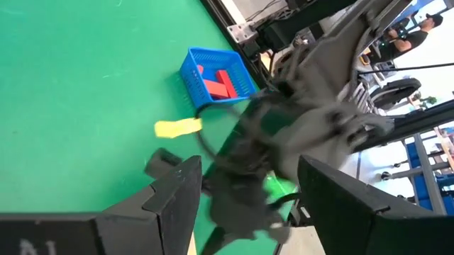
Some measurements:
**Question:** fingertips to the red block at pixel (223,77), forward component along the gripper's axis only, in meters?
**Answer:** 0.415 meters.

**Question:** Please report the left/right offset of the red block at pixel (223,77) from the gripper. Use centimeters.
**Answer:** 2.4 centimeters to the left.

